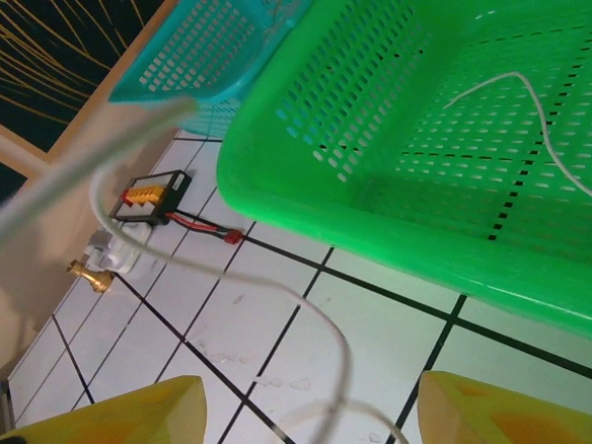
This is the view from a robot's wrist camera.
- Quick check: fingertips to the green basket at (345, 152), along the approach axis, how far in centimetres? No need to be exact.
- 21 cm
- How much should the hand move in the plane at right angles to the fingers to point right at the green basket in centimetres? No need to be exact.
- right: 3 cm / up: 1 cm
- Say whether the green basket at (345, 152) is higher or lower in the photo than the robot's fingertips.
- higher
